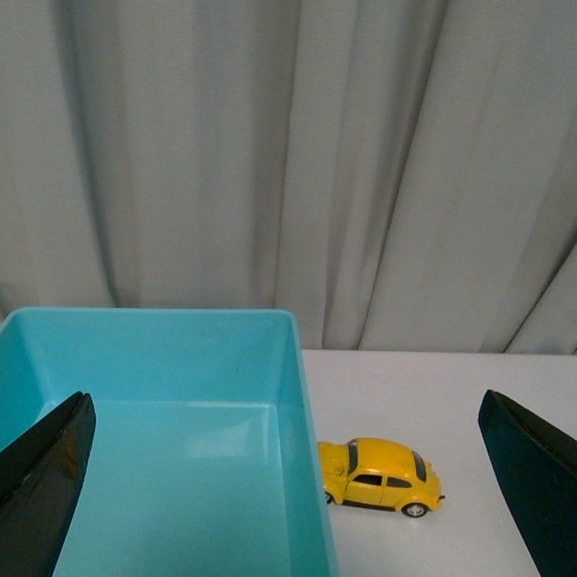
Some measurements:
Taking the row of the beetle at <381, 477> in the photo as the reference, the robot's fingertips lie above it.
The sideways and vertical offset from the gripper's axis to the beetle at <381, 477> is 10 centimetres to the right and 22 centimetres down.
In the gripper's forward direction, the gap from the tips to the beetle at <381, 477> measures 15 centimetres.
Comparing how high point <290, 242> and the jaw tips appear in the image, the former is higher.
